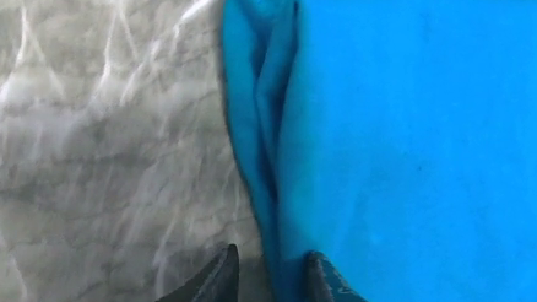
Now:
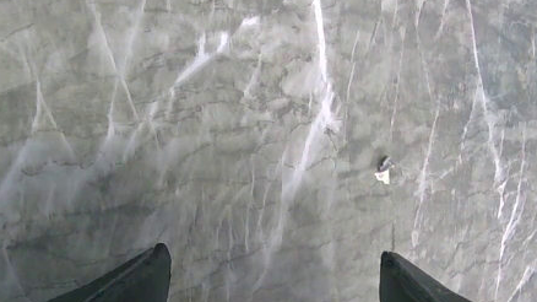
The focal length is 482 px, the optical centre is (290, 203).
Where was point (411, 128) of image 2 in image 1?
hidden
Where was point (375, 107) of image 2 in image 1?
hidden
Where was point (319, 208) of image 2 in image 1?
hidden
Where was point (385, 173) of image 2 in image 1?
hidden
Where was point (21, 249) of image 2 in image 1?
[3, 199]
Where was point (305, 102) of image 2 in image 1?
hidden
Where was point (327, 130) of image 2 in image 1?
hidden
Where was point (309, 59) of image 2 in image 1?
hidden
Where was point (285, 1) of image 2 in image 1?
out of view
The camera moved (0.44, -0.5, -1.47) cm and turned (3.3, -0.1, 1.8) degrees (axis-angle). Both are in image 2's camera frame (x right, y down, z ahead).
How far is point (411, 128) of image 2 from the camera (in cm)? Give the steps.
Match in image 1: hidden, so can't triangulate
Estimated depth ≈ 22.6 cm
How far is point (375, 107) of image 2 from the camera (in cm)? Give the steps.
Match in image 1: hidden, so can't triangulate
Estimated depth ≈ 21.2 cm
